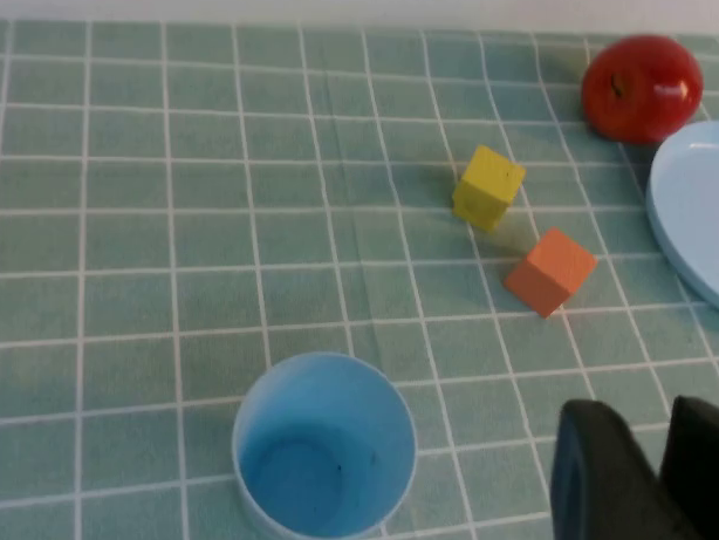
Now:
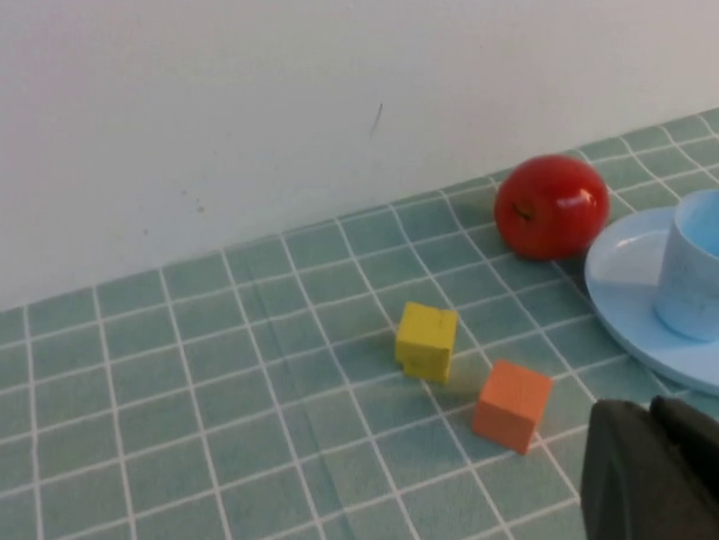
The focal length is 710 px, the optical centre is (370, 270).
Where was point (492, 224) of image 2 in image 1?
[573, 87]
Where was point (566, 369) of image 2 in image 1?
[602, 252]
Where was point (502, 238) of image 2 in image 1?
[582, 105]
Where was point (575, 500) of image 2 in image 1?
[579, 371]
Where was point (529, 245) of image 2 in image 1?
[608, 122]
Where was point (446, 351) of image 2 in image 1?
[505, 205]
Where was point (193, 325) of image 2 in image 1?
[258, 98]
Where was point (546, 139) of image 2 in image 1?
[652, 13]
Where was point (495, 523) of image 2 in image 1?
[505, 370]
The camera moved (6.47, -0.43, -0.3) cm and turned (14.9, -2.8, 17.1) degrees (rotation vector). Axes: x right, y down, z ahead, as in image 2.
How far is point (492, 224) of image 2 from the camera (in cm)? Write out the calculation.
In image 1: (573, 87)
Lens distortion: small
Corrected for the turn = (573, 87) rotated by (-14.9, 2.8, -17.1) degrees = (567, 217)
Shift in x = 567 - 492 = 75 px
Pixels from centre = 567 - 370 = 197 px
Depth = (focal length * move right - pixels from centre * move ahead) / shift = (710 * 6.47 - 197 * (-0.3)) / 75 = (4593.7 - (-59.1)) / 75 = 4652.8 / 75 = 62.0 cm
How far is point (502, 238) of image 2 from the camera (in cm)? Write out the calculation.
In image 1: (582, 105)
Lens distortion: small
Corrected for the turn = (582, 105) rotated by (-14.9, 2.8, -17.1) degrees = (582, 230)
Shift in x = 582 - 502 = 80 px
Pixels from centre = 582 - 370 = 212 px
Depth = (focal length * move right - pixels from centre * move ahead) / shift = (710 * 6.47 - 212 * (-0.3)) / 80 = (4593.7 - (-63.6)) / 80 = 4657.3 / 80 = 58.2 cm
